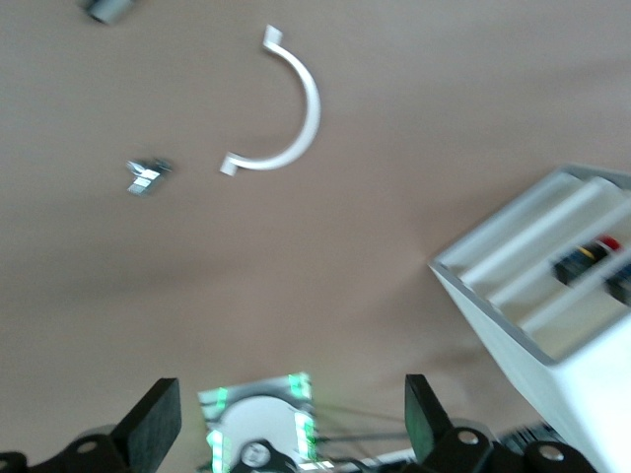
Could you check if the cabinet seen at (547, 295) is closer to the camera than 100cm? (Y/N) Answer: Y.
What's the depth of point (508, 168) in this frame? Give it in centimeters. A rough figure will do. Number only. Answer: 61
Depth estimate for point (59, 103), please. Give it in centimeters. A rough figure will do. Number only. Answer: 47
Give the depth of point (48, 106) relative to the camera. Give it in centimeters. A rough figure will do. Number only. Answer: 47
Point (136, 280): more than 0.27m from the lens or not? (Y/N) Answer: Y.
